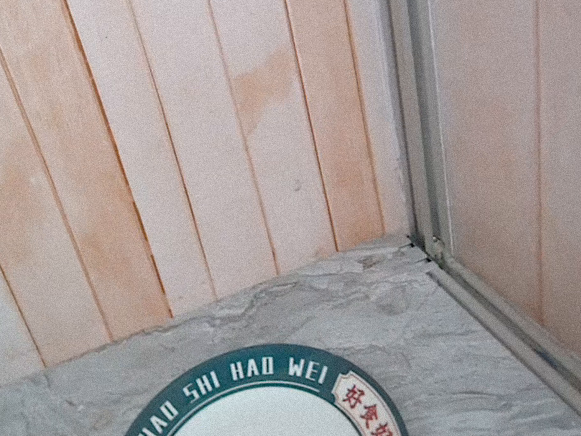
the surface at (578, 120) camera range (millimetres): 399
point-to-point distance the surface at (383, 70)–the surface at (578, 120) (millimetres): 190
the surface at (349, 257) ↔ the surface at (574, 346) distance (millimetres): 212
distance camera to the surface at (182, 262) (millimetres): 550
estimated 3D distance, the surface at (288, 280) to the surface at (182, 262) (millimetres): 113
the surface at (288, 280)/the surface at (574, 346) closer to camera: surface at (574, 346)
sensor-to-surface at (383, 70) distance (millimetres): 539
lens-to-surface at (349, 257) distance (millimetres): 599
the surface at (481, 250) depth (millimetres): 555
